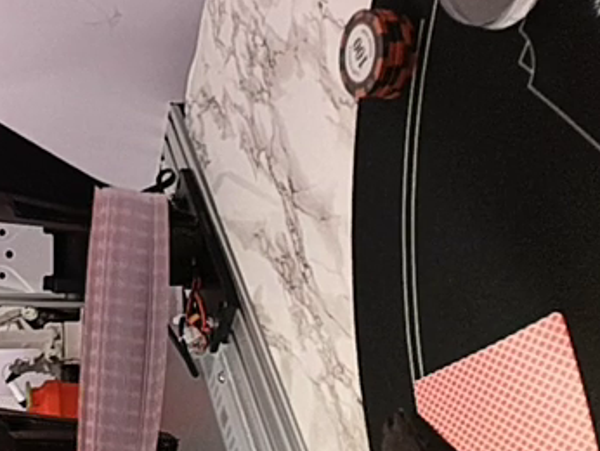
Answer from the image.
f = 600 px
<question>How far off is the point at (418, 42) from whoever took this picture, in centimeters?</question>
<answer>about 24.7 centimeters</answer>
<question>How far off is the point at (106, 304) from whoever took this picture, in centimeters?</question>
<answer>about 12.1 centimeters</answer>
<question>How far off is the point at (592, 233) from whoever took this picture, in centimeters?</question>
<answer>about 16.9 centimeters</answer>
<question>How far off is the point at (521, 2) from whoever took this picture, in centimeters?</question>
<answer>about 18.2 centimeters</answer>
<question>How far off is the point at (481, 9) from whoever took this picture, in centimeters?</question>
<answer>about 19.8 centimeters</answer>
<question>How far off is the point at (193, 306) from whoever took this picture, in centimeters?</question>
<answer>about 52.2 centimeters</answer>
